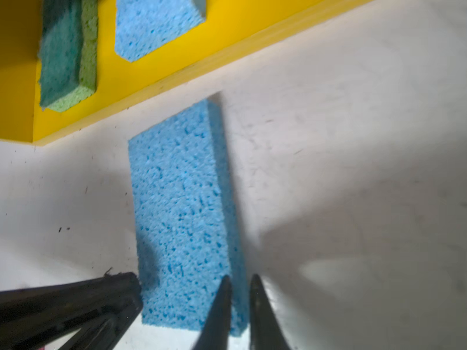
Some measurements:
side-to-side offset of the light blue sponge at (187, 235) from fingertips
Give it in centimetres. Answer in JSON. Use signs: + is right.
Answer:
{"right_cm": -2.9}
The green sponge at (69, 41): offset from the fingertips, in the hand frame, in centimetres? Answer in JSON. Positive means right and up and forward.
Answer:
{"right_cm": -14.9, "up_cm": 10.6, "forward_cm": 14.4}
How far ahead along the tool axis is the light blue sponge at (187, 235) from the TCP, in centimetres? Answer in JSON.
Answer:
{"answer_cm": 2.6}
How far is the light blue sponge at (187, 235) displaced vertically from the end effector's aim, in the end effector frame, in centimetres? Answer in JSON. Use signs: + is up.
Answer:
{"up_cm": 0.5}
